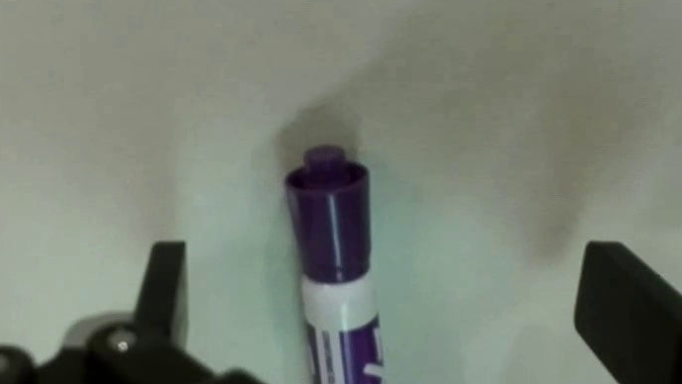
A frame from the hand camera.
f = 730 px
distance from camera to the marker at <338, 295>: 159 mm
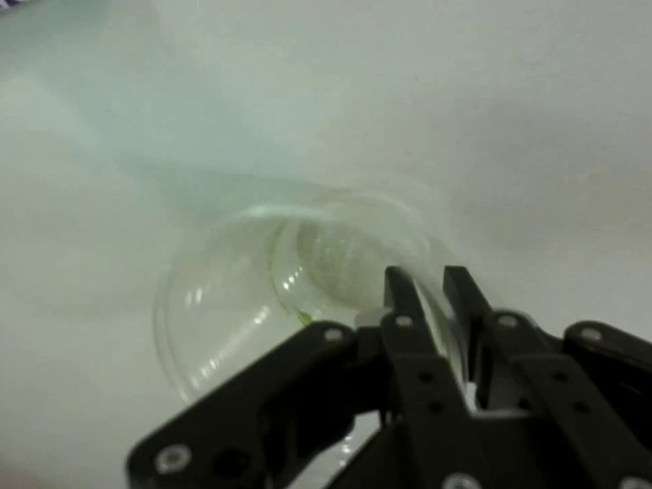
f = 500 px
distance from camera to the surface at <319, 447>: 117 mm
